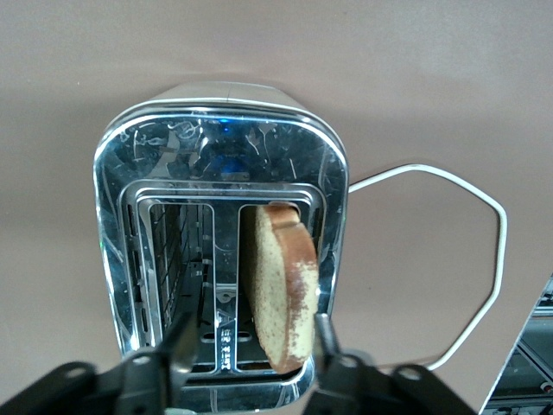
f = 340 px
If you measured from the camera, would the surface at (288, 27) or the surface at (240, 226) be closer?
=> The surface at (240, 226)
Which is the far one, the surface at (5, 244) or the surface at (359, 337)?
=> The surface at (359, 337)
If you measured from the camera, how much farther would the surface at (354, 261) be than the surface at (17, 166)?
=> 104 mm
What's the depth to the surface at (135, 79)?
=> 325 mm
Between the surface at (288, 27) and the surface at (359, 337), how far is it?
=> 431 mm
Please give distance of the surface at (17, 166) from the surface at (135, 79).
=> 156 mm
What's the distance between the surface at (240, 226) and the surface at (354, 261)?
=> 268 mm
